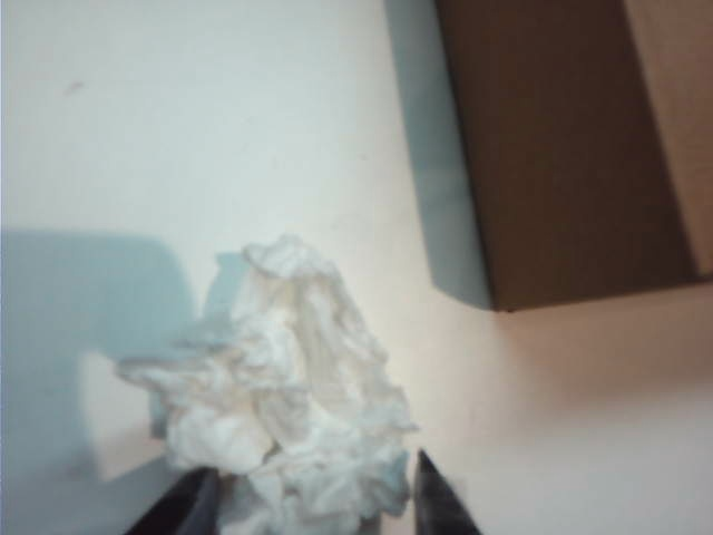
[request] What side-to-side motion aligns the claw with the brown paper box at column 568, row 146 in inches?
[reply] right 1.9
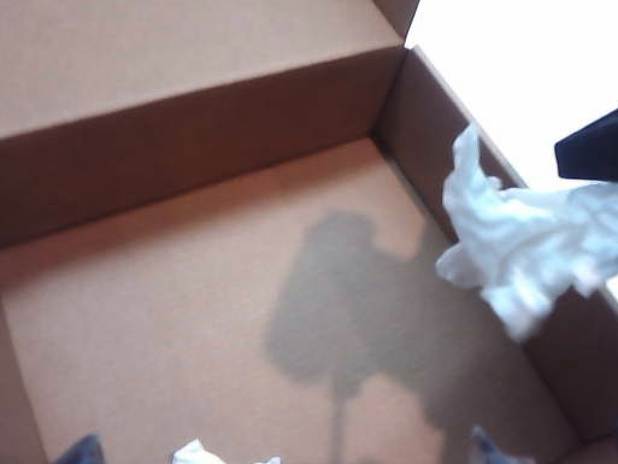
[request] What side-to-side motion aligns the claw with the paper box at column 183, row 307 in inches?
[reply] left 2.2
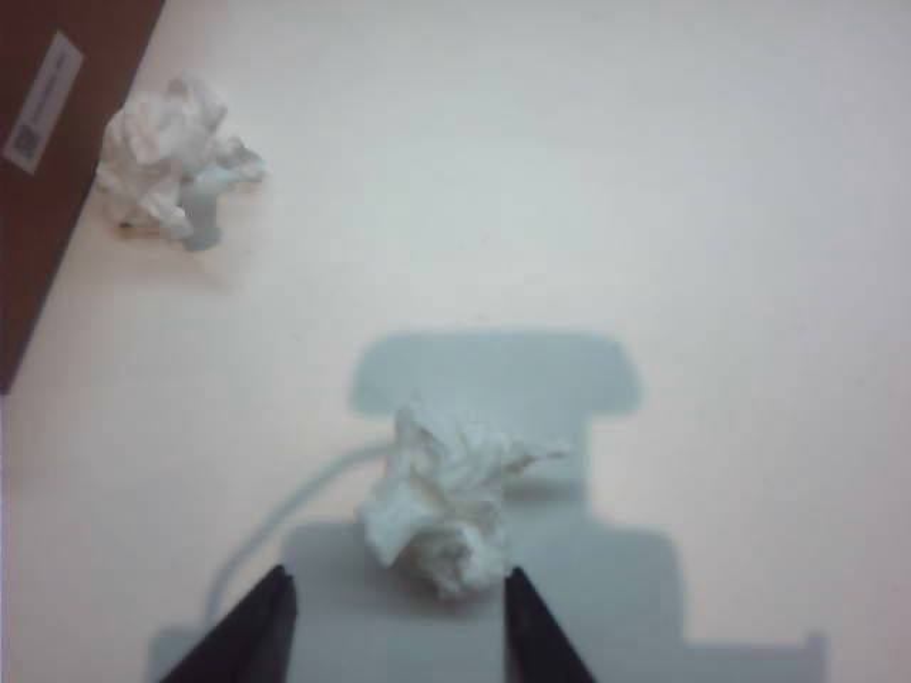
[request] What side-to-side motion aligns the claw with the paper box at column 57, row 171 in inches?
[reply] left 4.8
